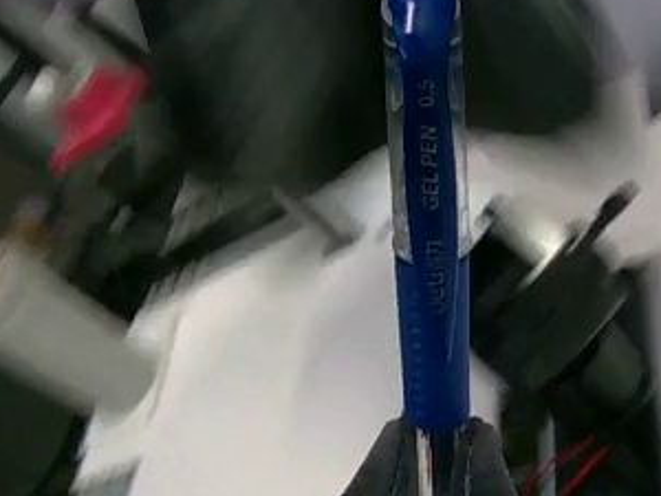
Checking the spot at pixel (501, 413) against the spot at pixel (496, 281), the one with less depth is the spot at pixel (496, 281).
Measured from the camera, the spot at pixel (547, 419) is 51.1 centimetres away.
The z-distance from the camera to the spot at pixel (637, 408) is 46.6 centimetres.
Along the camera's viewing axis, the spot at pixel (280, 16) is 15.7 centimetres out.
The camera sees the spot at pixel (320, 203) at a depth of 80.8 centimetres.
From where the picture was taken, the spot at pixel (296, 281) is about 82.4 centimetres away.
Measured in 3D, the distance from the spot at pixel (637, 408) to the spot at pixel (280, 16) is 38.2 centimetres.
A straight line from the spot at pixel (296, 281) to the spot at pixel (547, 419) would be 36.0 centimetres long.
